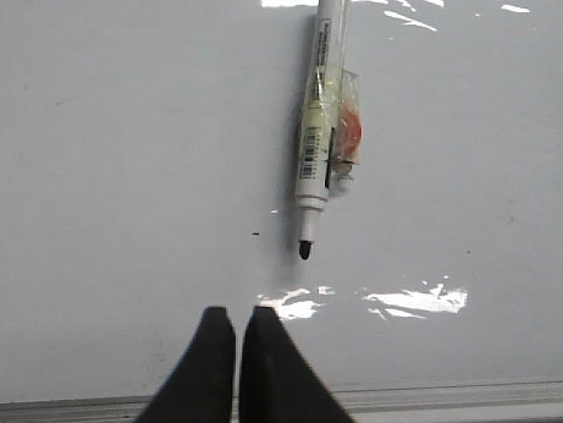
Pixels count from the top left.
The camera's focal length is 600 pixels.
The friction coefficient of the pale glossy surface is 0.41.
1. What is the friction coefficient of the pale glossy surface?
0.41
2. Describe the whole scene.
A white marker with a dark tip points downward in front of a glossy pale grey surface, with something clear and reddish stuck to its side. Bright reflections shine on the surface, and a pale strip runs along its lower edge. Dark gripper fingers reach in from the bottom of the picture.
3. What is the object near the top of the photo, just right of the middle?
An uncapped marker
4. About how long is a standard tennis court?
About 24 metres (78 feet)
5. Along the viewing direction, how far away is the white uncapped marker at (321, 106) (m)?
0.263 meters.
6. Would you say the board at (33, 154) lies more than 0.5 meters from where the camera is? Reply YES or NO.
NO.
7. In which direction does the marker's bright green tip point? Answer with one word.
Down (the tip is black, not green)
